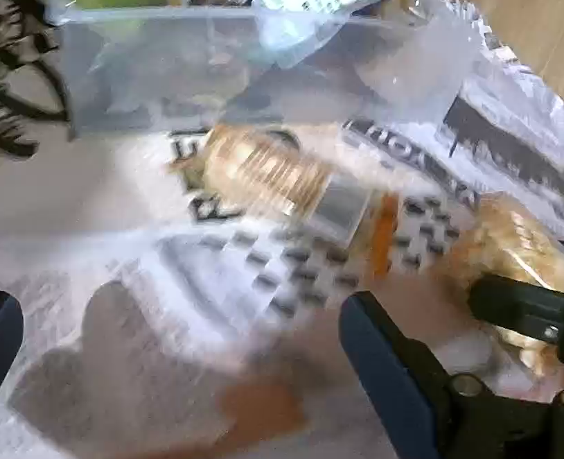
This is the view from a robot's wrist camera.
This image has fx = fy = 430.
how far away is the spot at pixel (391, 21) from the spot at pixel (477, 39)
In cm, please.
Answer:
about 7.7 centimetres
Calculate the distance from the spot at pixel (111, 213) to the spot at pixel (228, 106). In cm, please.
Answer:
about 8.7 centimetres
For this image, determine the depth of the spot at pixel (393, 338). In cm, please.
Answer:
about 9.6 centimetres
